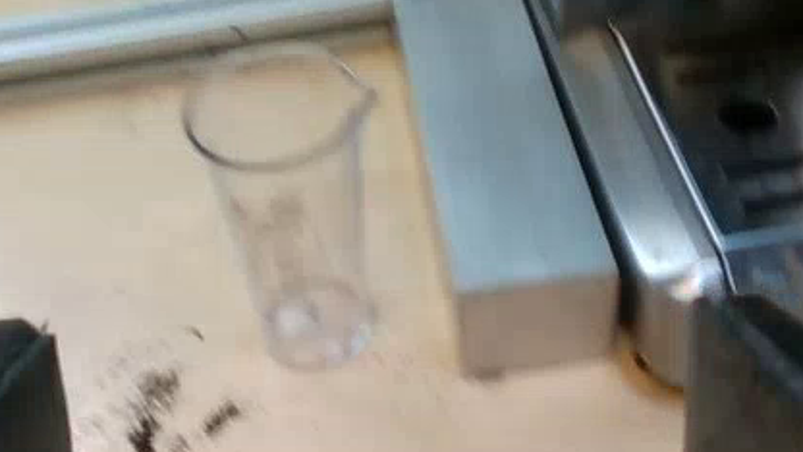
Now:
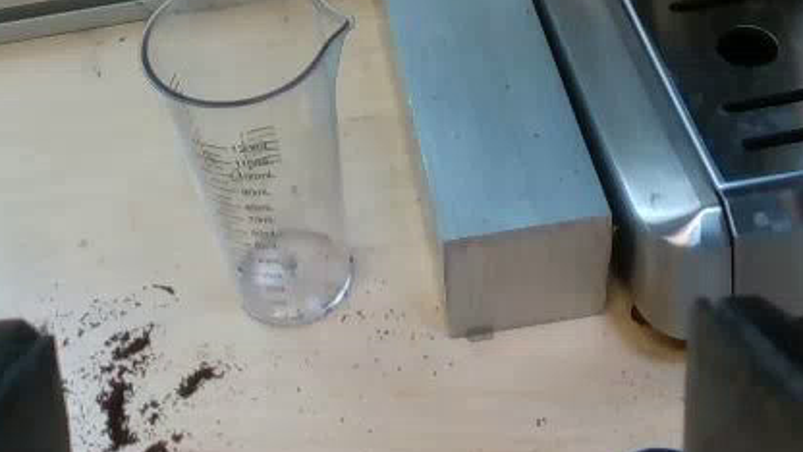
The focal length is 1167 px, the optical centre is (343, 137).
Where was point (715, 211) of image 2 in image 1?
[714, 265]
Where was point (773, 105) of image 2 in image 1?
[772, 169]
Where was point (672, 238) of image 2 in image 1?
[673, 289]
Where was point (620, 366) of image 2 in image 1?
[626, 415]
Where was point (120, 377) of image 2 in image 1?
[149, 415]
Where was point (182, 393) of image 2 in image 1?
[208, 430]
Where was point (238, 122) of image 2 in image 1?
[269, 181]
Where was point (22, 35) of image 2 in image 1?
[64, 93]
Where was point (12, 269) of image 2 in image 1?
[51, 312]
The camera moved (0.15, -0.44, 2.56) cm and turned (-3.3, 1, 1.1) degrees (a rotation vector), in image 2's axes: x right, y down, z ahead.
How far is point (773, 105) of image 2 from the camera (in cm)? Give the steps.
In image 1: (772, 169)
Lens distortion: small
Without the rotation = (772, 169) rotated by (3.3, -1, -1.1) degrees = (749, 94)
Parallax in x = 749 − 773 = -24 px
Pixels from centre = 749 − 343 = 406 px
Depth = (focal length × move right − pixels from centre × move ahead) / parallax = (1167 × 0.15 − 406 × 2.56) / (-24) = (175.05 − 1039.36) / (-24) = -864.31 / (-24) = 36.0 cm
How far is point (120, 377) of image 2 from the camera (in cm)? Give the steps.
In image 1: (149, 415)
Lens distortion: small
Without the rotation = (149, 415) rotated by (3.3, -1, -1.1) degrees = (135, 349)
Parallax in y = 349 − 377 = -28 px
Pixels from centre = 349 − 137 = 212 px
Depth = (focal length × move down − pixels from centre × move ahead) / parallax = (1167 × (-0.44) − 212 × 2.56) / (-28) = (-513.48 − 542.72) / (-28) = -1056.2 / (-28) = 37.7 cm
